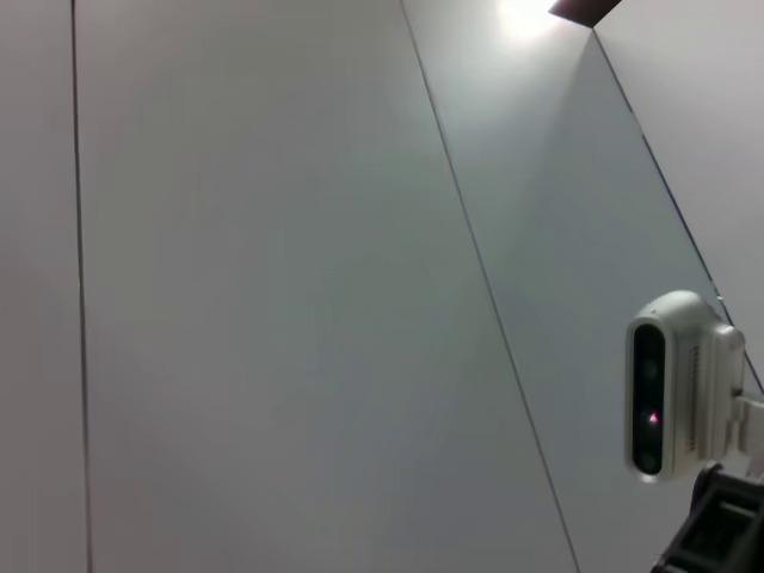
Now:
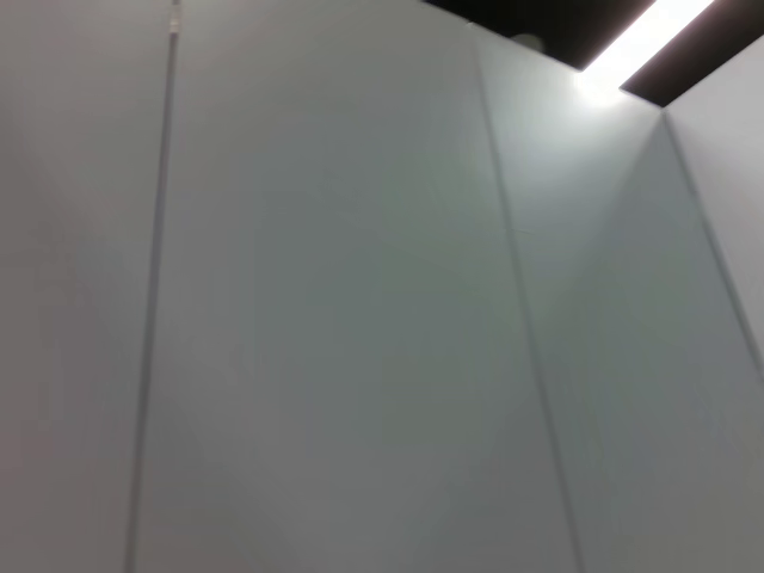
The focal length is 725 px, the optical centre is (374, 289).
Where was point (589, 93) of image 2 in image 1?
[515, 19]
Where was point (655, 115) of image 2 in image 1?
[586, 35]
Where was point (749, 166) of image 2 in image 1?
[682, 77]
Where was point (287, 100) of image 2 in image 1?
[201, 56]
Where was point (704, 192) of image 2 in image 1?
[641, 109]
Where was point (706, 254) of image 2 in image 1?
[648, 172]
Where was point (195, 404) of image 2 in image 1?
[143, 388]
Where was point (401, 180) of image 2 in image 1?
[334, 129]
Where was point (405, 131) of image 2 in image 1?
[331, 77]
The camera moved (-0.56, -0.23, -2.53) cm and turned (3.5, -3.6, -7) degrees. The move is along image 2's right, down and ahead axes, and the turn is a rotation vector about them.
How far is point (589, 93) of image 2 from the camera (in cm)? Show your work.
In image 1: (515, 19)
Lens distortion: small
Without the rotation = (515, 19) rotated by (-3.5, 3.6, 7) degrees = (589, 86)
Parallax in y = 86 - 93 = -7 px, too small to triangulate
Depth by eye: about 104.0 cm
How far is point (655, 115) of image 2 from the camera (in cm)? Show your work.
In image 1: (586, 35)
Lens distortion: small
Without the rotation = (586, 35) rotated by (-3.5, 3.6, 7) degrees = (659, 109)
Parallax in y = 109 - 115 = -6 px, too small to triangulate
Depth by eye: about 111.0 cm
